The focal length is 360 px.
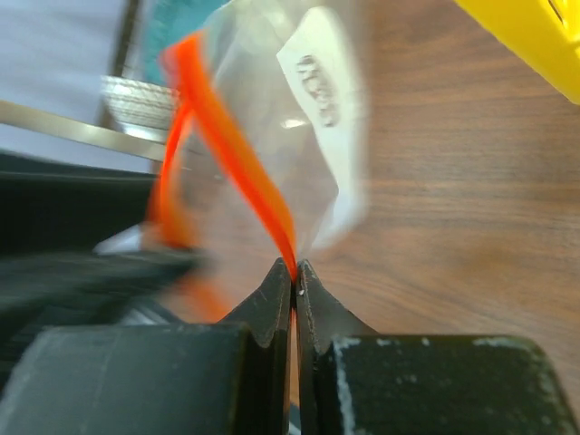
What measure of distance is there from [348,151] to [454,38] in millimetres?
124

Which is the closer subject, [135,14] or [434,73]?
[434,73]

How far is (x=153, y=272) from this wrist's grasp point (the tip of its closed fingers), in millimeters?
58

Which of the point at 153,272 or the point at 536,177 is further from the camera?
the point at 536,177

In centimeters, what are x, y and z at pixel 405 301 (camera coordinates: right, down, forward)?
(8.7, 6.3, 28.6)

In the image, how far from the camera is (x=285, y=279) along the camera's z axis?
0.117 m

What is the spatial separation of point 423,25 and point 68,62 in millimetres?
540

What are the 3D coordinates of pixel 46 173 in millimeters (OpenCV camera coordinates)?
(-88, -17, 124)

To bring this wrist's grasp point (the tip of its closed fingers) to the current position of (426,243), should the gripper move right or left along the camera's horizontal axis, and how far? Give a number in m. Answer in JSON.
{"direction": "right", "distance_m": 0.103}

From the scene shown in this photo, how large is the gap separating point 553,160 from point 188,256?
23.1 centimetres

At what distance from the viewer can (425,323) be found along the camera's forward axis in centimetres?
27.4

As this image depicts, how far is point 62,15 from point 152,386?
0.697 meters

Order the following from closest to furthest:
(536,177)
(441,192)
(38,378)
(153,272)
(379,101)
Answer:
(38,378) → (153,272) → (536,177) → (441,192) → (379,101)

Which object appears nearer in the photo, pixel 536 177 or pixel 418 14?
pixel 536 177

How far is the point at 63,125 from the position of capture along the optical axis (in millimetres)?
323

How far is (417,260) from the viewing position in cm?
28.2

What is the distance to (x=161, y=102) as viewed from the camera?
1.288 feet

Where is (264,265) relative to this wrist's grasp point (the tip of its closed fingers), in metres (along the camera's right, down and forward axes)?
(-0.038, 0.034, 0.280)

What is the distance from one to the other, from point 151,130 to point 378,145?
0.857 ft

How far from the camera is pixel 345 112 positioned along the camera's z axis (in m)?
0.343

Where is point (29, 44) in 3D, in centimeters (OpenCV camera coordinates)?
(-39.3, -26.2, 51.8)

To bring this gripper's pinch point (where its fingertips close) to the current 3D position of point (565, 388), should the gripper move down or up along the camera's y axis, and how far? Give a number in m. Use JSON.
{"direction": "down", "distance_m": 0.082}

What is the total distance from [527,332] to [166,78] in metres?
0.492

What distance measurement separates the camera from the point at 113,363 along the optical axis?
3.2 centimetres

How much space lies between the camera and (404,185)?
0.968ft

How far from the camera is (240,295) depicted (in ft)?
1.483

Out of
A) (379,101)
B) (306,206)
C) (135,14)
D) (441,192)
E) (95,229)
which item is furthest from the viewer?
(135,14)
